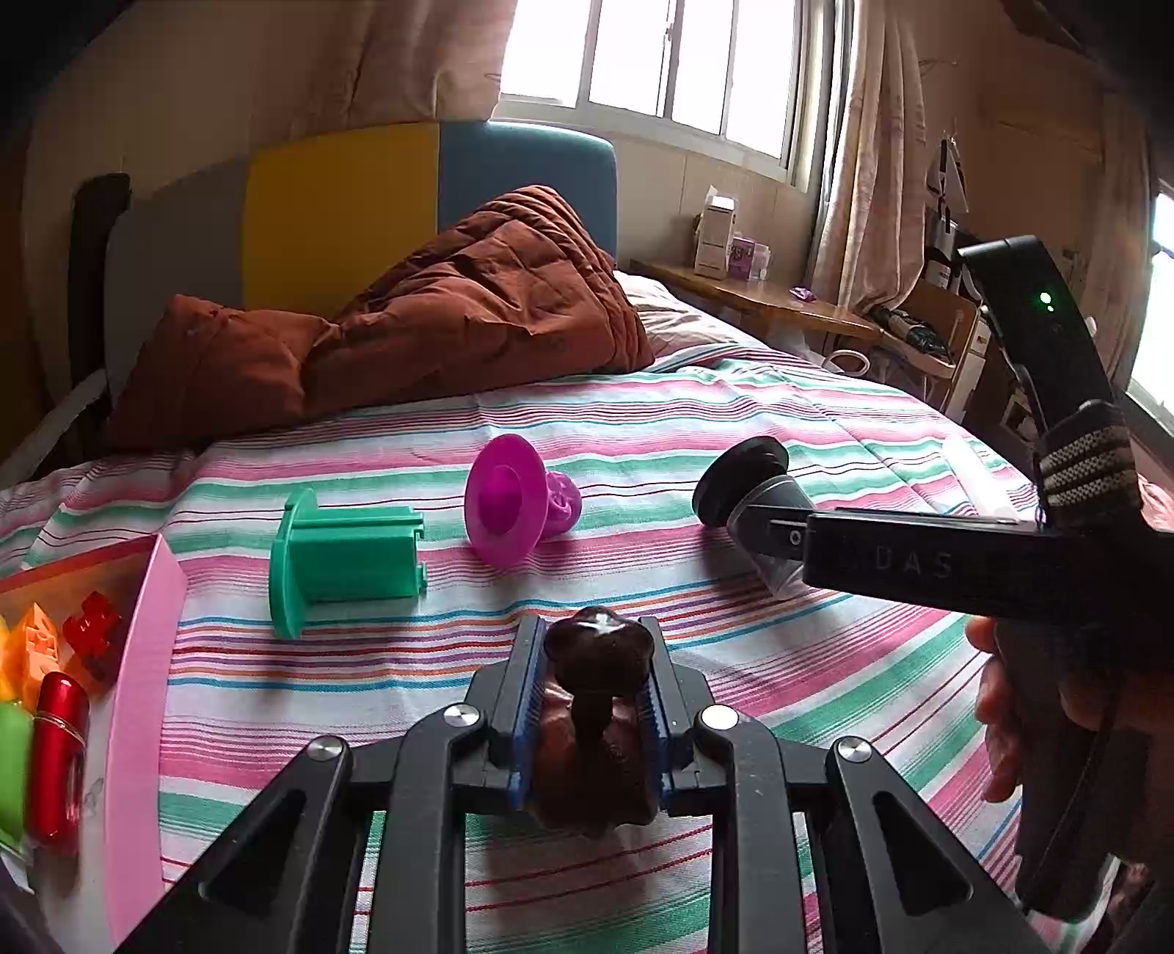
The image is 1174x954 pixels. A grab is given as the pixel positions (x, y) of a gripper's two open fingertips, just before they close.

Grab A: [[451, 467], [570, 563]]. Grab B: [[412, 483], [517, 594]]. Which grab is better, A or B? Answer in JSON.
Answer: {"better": "A", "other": "misses"}

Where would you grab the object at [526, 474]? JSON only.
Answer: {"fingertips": [[447, 466], [584, 558]]}

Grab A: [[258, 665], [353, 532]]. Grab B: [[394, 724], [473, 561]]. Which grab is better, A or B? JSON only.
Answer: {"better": "A", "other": "misses"}

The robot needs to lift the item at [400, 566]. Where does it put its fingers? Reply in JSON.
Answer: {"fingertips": [[257, 616], [448, 546]]}

